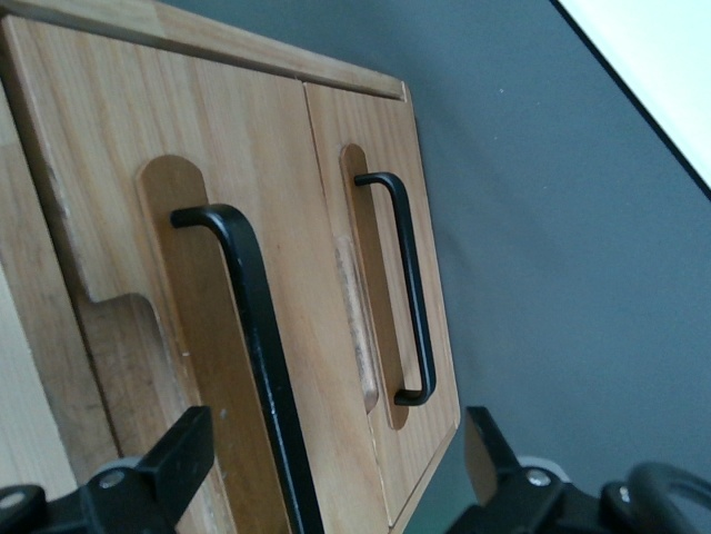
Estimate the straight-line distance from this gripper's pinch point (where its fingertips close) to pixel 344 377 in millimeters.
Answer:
113

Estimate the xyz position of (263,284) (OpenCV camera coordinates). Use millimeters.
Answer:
(-36, 6, 161)

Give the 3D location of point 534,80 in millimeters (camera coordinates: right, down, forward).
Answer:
(138, -148, 338)

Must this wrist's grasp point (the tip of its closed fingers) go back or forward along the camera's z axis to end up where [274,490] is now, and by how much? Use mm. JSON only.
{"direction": "forward", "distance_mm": 42}

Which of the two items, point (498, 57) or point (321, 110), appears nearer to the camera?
point (321, 110)

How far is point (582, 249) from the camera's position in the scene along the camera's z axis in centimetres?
35.2

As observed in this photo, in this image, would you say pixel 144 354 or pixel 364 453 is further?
pixel 364 453

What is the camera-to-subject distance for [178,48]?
17.9 cm

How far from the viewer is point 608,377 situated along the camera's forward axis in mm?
368

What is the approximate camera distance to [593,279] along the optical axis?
35.4cm

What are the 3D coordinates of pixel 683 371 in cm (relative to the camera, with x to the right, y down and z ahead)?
(25.7, 8.3, 33.8)

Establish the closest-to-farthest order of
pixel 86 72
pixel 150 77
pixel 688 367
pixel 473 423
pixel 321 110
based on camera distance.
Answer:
pixel 473 423 < pixel 86 72 < pixel 150 77 < pixel 321 110 < pixel 688 367

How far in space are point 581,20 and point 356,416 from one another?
324 mm

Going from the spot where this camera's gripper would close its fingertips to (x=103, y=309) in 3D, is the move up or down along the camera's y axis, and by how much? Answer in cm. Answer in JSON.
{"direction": "up", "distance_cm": 3.9}

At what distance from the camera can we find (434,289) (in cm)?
40.5

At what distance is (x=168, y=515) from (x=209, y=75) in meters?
0.170

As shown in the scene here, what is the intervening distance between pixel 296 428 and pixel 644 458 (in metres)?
0.355

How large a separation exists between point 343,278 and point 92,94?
0.166 meters

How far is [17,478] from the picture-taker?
15.8cm

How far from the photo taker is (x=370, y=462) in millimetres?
286

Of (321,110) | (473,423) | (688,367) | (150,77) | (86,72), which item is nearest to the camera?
(473,423)

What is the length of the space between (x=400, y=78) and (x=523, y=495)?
375mm

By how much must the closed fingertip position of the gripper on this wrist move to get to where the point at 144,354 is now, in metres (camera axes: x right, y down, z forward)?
(-0.070, -0.021, 0.003)

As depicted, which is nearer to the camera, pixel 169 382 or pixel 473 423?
pixel 473 423

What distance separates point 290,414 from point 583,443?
0.342m

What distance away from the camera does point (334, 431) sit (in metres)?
0.254

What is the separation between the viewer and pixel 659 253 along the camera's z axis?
32.5 cm
